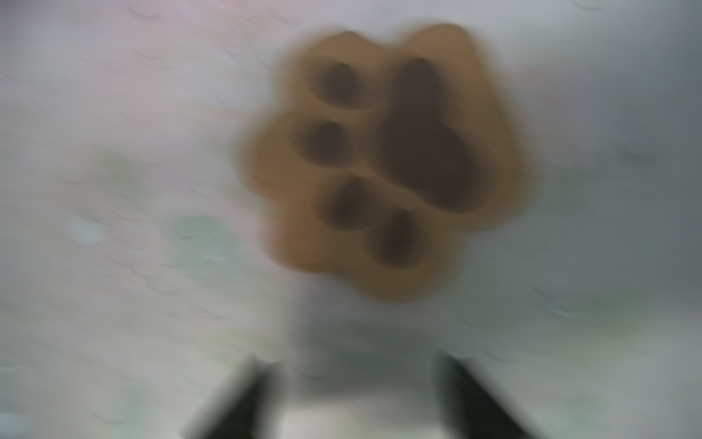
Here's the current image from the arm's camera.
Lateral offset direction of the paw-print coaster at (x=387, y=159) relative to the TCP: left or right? right
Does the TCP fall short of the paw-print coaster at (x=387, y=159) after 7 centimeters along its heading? No.
